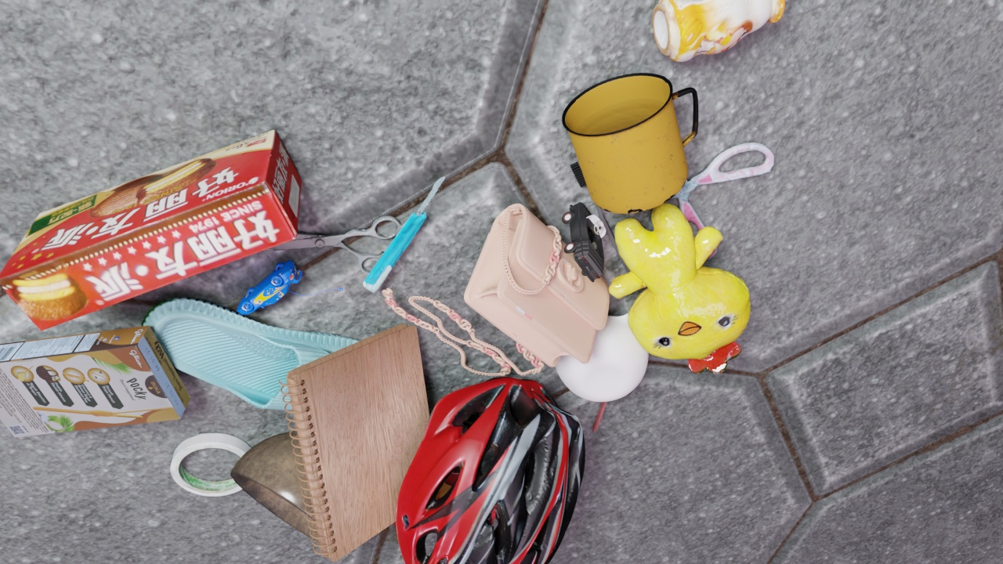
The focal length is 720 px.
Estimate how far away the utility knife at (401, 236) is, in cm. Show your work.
Edges: (444, 177), (367, 290)
Actual size across the view ≈ 13.8 cm
Size in the image = sqrt((444 - 367)^2 + (290 - 177)^2) = 137 px
Distance from the camera = focal length * actual size / size in the image = 720 * 13.8 / 137 = 72.5 cm
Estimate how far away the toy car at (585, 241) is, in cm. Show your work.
Edges: (569, 206), (596, 278)
Actual size across the view ≈ 7.8 cm
Size in the image = sqrt((596 - 569)^2 + (278 - 206)^2) = 77 px
Distance from the camera = focal length * actual size / size in the image = 720 * 7.8 / 77 = 72.9 cm
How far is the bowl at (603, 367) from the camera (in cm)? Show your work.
Edges: (558, 375), (628, 315)
Actual size across the view ≈ 10.8 cm
Size in the image = sqrt((628 - 558)^2 + (375 - 315)^2) = 92 px
Distance from the camera = focal length * actual size / size in the image = 720 * 10.8 / 92 = 84.5 cm
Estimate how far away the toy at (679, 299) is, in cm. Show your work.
Edges: (670, 203), (670, 359)
Actual size across the view ≈ 17.1 cm
Size in the image = 359 - 203 = 156 px
Distance from the camera = focal length * actual size / size in the image = 720 * 17.1 / 156 = 78.9 cm
